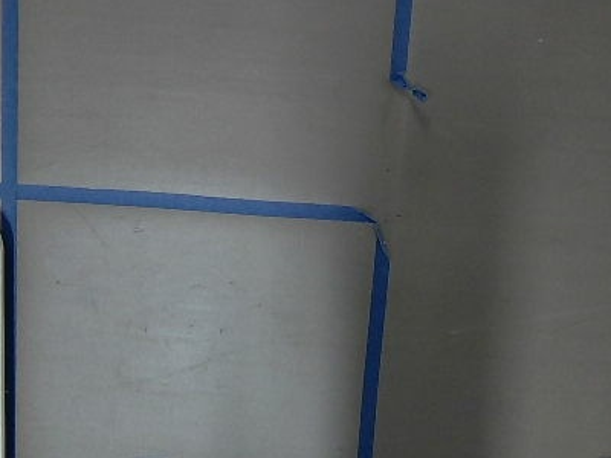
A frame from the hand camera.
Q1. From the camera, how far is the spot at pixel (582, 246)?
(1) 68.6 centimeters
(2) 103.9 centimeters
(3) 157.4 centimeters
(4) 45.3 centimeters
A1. 4

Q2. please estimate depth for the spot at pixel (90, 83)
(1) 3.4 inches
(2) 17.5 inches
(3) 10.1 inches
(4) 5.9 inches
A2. 2

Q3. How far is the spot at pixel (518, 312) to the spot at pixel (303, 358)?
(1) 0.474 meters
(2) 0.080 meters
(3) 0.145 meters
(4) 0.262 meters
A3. 3

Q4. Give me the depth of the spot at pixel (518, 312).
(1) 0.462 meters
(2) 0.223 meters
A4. 1

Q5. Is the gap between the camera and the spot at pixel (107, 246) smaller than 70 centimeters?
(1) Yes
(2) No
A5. 1

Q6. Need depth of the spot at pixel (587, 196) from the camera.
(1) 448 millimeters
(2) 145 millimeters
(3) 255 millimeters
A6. 1

